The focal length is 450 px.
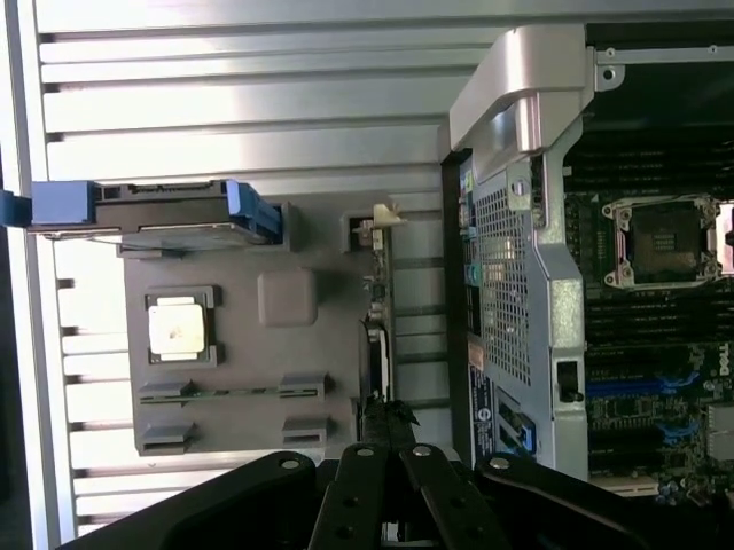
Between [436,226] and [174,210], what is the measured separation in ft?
0.724

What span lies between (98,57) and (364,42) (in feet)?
0.723

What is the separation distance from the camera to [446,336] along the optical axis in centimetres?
38.1

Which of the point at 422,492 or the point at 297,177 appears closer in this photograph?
the point at 422,492

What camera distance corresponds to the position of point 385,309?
29.9 centimetres

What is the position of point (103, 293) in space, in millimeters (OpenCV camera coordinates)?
(-219, 11, 374)

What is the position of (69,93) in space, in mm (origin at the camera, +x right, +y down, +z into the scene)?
(-246, -155, 370)

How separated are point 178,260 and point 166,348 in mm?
71

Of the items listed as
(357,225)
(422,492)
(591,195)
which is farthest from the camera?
(591,195)

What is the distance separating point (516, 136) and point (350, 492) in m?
0.197

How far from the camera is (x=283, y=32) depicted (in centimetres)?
37.0

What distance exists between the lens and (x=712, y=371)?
370mm

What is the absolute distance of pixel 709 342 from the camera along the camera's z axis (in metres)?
0.367

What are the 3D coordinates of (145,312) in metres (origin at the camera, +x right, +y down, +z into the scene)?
(-0.179, 0.026, 0.364)

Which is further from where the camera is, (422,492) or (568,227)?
(568,227)

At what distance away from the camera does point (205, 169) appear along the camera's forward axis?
373 mm

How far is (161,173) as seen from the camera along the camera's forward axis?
0.372 m

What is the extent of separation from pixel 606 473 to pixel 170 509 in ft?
1.273

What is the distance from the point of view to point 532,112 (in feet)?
0.706

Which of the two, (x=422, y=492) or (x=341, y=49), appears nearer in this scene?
(x=422, y=492)

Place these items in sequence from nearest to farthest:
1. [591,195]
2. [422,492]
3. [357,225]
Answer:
[422,492] < [357,225] < [591,195]

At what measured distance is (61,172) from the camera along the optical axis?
1.217ft

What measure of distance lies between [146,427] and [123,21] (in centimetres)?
33.6
